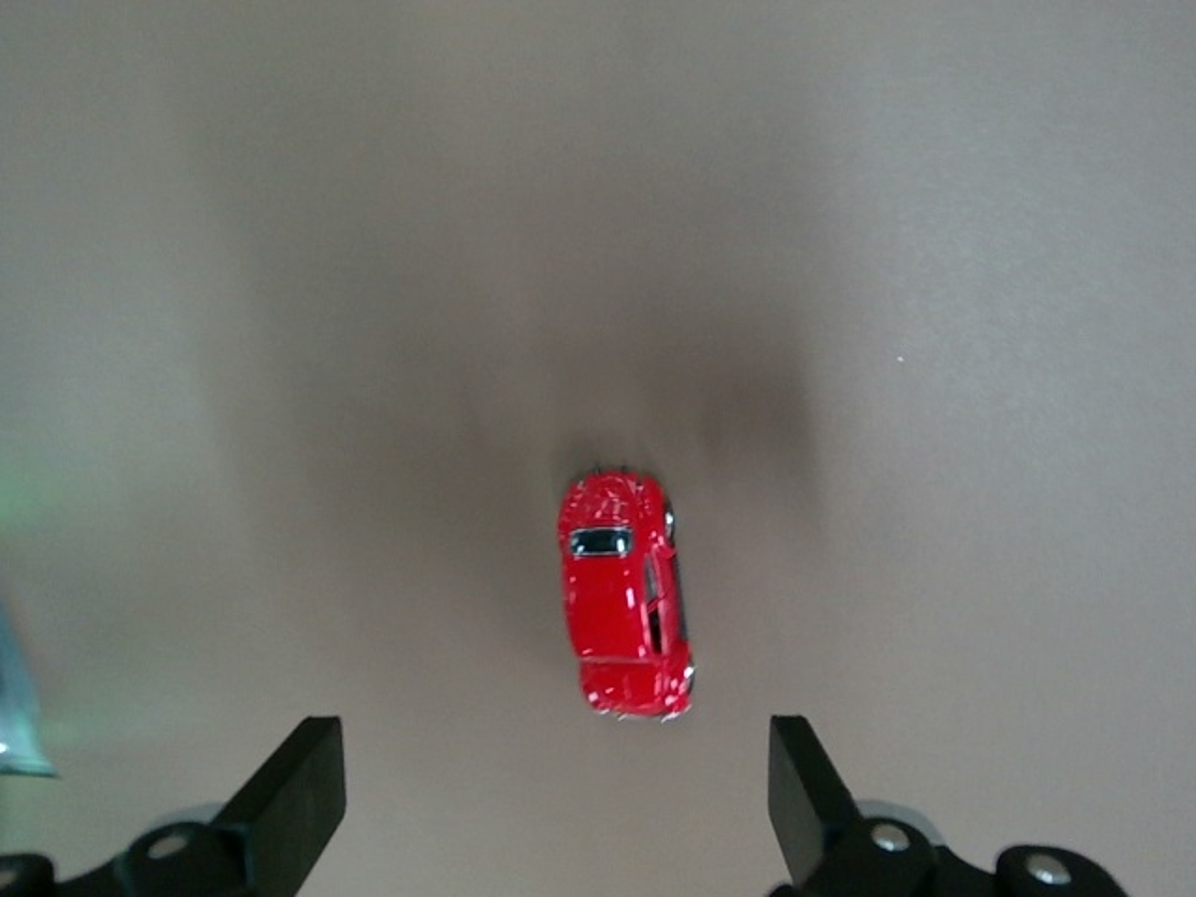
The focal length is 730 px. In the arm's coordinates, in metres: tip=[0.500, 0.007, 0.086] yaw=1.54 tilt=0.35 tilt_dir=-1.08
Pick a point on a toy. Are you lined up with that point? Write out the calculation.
Toy: at (623, 619)
Spot straight below the gripper: (634, 603)
Gap right in the picture ≈ -0.004 m
Gap up in the picture ≈ -0.006 m
Picture right, in the arm's axes = (cos(yaw), sin(yaw)) = (cos(1.54), sin(1.54)) = (0.031, 1.000)
Picture up, in the arm's axes = (-sin(yaw), cos(yaw)) = (-1.000, 0.031)
Move = gap right × picture right + gap up × picture up = -0.004 × (0.031, 1.000) + (-0.006) × (-1.000, 0.031) = (0.006, -0.004) m
Goal = tip + move = (0.500, 0.007) + (0.006, -0.004) = (0.506, 0.003) m
Distance to move = √(0.006² + (-0.004)²) = 0.007 m
Lined up (within 0.02 m)? 0.007 < 0.02, so yes
